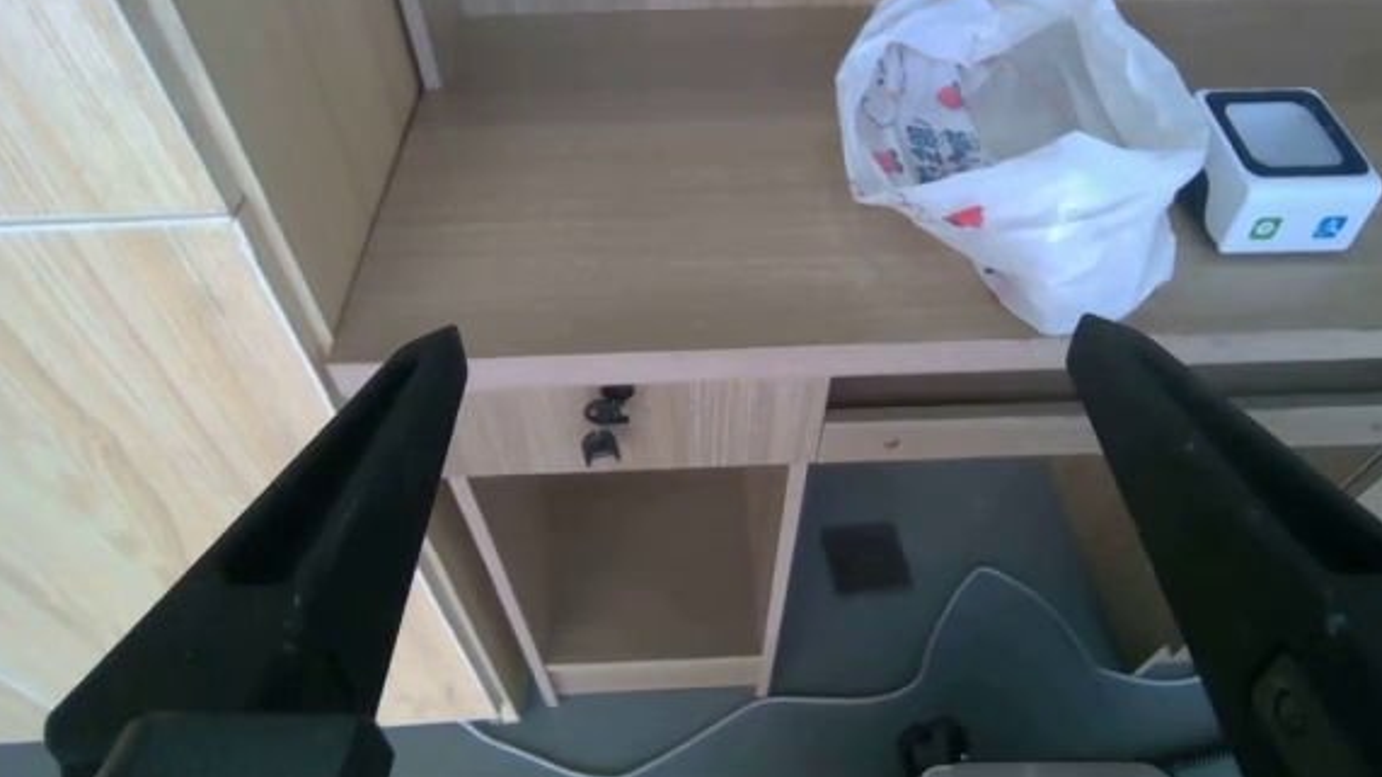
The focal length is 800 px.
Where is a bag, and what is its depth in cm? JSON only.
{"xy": [1017, 127], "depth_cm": 62.0}
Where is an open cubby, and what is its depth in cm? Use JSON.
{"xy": [630, 586], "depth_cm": 95.0}
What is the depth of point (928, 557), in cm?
109.5
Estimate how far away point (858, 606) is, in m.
1.054
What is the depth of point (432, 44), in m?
0.634
